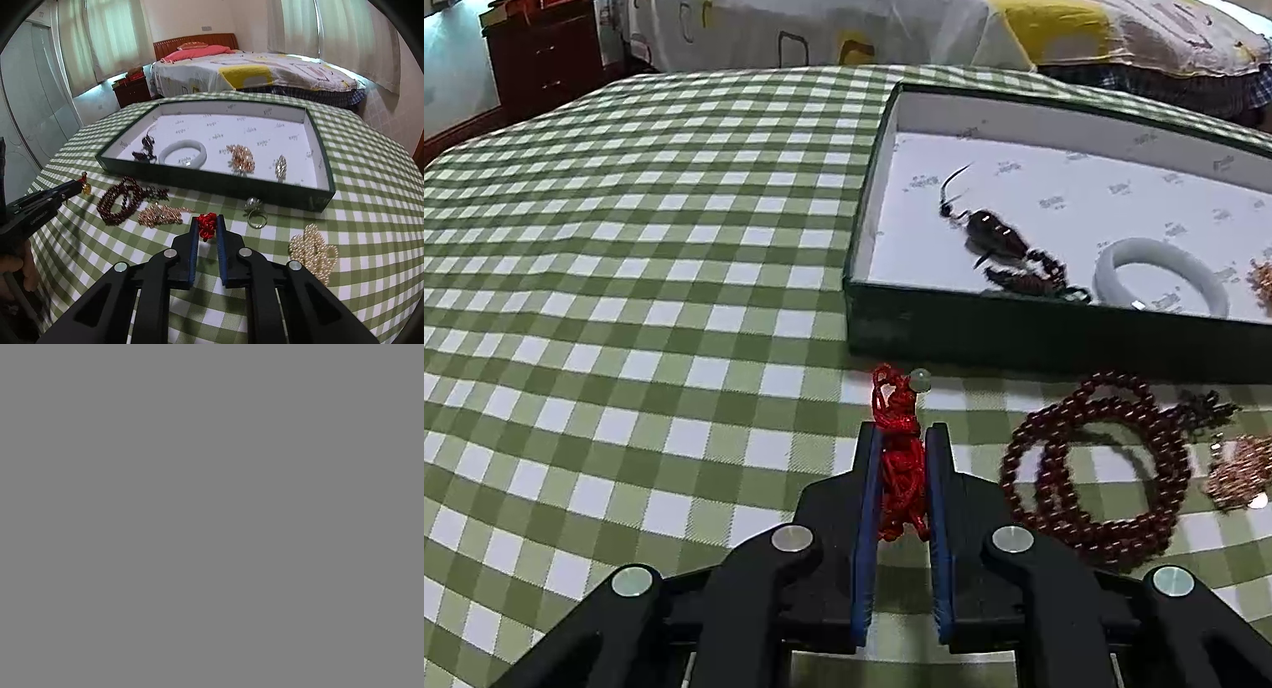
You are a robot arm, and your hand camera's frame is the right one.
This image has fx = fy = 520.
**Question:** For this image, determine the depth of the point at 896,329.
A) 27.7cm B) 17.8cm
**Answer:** B

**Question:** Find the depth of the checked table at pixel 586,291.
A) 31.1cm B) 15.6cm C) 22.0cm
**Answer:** C

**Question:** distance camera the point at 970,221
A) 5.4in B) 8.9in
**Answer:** B

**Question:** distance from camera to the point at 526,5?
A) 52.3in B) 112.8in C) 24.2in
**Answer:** A

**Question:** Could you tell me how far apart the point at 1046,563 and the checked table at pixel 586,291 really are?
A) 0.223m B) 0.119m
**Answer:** A

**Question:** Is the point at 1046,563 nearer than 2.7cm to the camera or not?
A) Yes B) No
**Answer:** B

